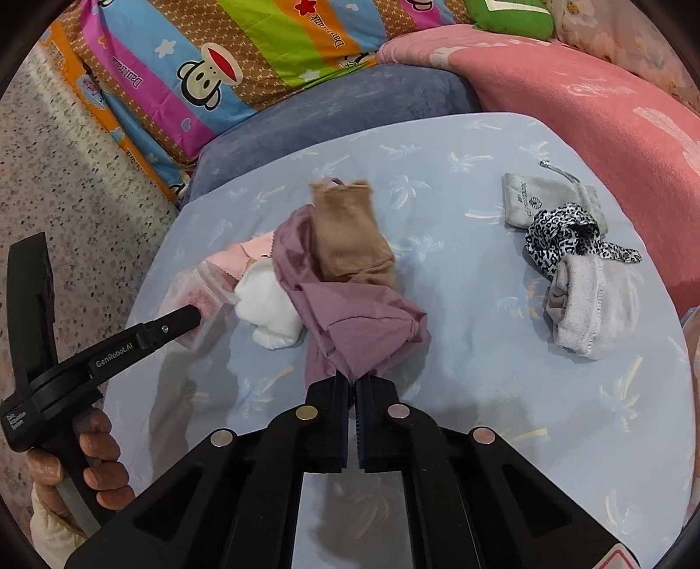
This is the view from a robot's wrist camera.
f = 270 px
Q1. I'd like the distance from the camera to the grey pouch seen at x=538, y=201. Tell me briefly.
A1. Maybe 19.0 cm.

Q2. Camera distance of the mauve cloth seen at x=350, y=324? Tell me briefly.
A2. Estimated at 11.8 cm.

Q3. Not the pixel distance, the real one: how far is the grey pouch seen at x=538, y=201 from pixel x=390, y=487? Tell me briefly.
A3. Looks like 24.9 cm.

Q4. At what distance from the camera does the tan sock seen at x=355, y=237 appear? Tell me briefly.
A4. 13.4 cm.

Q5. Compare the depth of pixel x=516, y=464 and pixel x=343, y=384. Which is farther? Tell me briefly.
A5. It would be pixel x=343, y=384.

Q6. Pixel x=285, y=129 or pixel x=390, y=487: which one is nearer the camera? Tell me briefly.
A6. pixel x=390, y=487

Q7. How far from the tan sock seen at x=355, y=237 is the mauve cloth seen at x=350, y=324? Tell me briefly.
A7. I get 4.5 cm.

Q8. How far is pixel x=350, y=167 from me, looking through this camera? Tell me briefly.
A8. It's roughly 29.9 cm from the lens.

